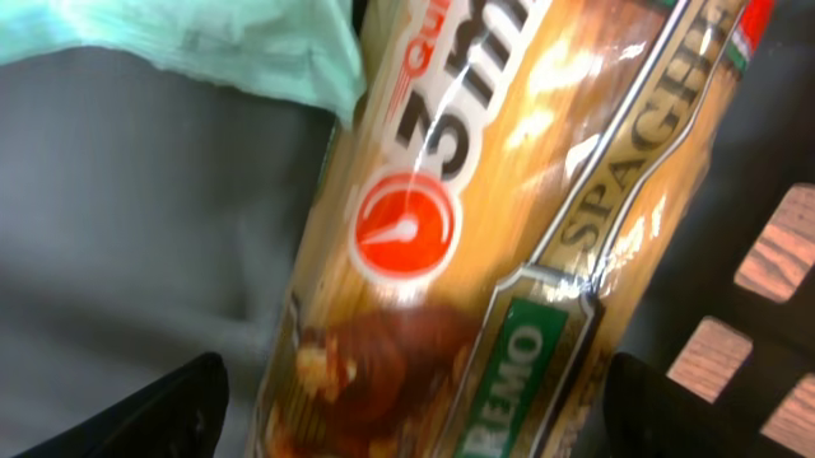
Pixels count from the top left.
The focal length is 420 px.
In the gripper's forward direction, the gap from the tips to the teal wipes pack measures 28 mm.
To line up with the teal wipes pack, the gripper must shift left.
